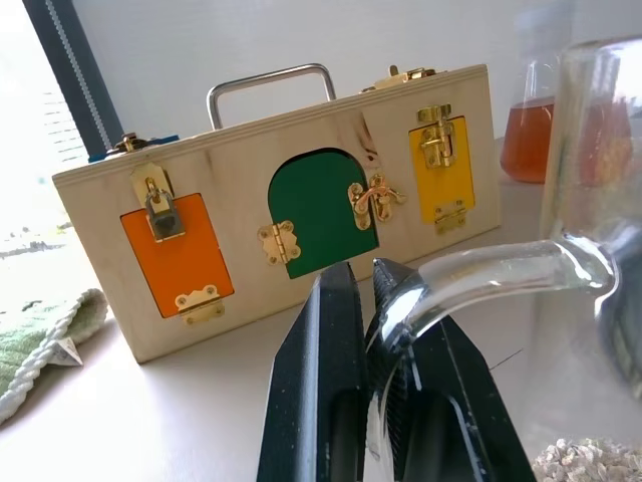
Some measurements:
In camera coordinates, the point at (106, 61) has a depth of 57.5 centimetres.
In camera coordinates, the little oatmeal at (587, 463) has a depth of 12.9 centimetres.
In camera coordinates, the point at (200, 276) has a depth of 25.7 centimetres.
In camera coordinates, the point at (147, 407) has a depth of 22.0 centimetres.
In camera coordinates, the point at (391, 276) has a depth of 7.9 centimetres.
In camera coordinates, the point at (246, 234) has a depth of 26.0 centimetres.
